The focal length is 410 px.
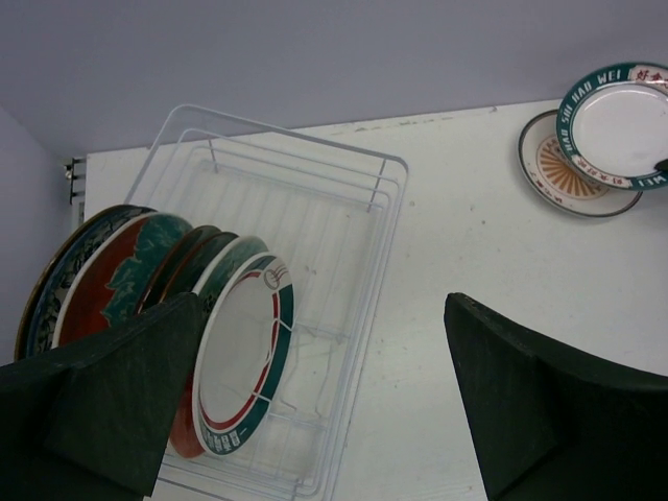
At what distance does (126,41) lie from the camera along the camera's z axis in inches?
18.02

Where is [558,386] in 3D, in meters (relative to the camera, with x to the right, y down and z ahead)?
(0.040, 0.024, 0.073)

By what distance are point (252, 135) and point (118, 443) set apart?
589 mm

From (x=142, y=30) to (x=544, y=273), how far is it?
0.591 metres

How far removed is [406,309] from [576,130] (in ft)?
1.283

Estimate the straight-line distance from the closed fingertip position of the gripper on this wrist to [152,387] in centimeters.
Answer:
6.2

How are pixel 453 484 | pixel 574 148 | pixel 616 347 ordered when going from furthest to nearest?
pixel 574 148 → pixel 616 347 → pixel 453 484

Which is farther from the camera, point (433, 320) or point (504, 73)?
point (504, 73)

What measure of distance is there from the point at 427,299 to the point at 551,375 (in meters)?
0.480

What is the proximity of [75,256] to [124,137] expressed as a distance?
13.33 inches

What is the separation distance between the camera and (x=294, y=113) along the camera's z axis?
2.006ft

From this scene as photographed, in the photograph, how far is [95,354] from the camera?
0.089 metres

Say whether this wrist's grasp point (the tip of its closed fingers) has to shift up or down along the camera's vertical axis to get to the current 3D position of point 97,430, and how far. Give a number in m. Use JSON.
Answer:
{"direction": "down", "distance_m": 0.021}

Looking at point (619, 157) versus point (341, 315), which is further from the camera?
point (619, 157)

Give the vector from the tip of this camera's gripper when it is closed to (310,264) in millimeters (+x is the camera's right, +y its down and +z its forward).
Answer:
(-30, -4, 407)

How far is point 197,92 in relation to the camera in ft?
1.779

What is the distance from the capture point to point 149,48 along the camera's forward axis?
47.1 centimetres

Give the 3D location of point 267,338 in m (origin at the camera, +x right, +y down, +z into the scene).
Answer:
(-0.081, 0.097, 0.476)

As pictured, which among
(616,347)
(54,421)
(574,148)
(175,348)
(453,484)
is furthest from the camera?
(574,148)

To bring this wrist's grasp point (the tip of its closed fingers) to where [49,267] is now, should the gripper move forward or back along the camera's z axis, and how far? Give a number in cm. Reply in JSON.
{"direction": "forward", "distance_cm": 16.3}

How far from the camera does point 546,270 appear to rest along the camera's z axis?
0.571 m

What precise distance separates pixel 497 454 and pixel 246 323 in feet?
1.211

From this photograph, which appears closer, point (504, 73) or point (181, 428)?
point (181, 428)

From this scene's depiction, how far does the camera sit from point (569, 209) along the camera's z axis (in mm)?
585

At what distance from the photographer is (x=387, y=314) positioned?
53.7 centimetres

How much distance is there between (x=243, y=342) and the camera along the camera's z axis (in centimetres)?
44.5

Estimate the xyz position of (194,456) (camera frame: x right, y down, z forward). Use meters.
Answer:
(-0.125, 0.177, 0.356)
